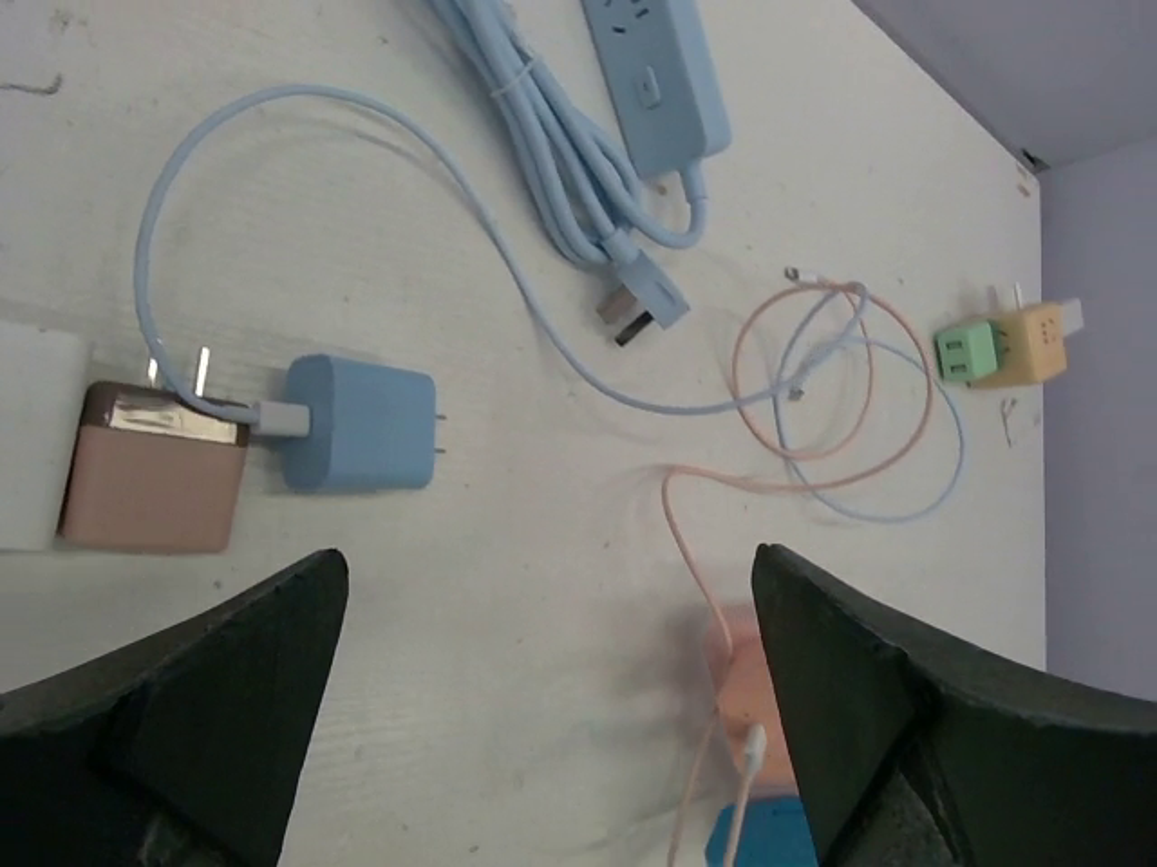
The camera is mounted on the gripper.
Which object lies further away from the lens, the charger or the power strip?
The power strip

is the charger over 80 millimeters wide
No

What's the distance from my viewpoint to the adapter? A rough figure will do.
Roughly 189 millimeters

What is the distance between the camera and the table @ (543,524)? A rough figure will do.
Roughly 303 millimeters

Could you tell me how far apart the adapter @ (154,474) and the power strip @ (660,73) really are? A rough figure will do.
Roughly 268 millimeters

